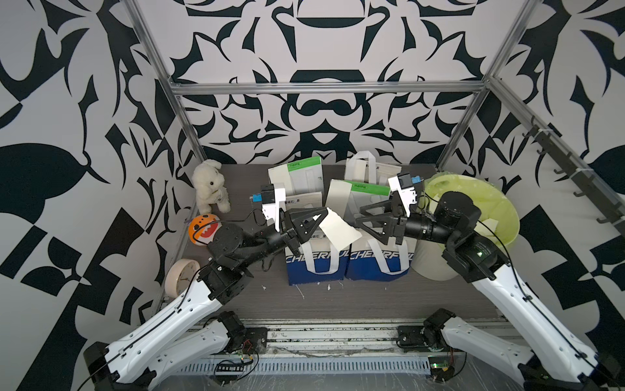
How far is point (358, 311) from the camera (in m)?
0.81
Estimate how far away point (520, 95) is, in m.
0.82
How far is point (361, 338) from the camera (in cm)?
76.5
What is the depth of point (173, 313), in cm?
44.1
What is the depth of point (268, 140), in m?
1.18
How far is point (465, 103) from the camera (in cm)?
103.9
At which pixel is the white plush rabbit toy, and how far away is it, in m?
(209, 181), 0.928 m
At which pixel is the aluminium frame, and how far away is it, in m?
(172, 88), 0.944 m
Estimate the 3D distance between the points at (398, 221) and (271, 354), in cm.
55.8
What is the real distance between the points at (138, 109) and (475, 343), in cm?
114.1
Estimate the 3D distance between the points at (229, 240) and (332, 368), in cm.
53.9
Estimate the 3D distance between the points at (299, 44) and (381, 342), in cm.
101.7
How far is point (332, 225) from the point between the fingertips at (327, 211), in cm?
3.5
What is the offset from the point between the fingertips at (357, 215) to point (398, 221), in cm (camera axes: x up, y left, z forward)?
-0.7, -7.4, -5.8
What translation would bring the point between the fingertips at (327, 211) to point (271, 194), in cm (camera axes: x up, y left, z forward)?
3.7, 10.8, -5.9
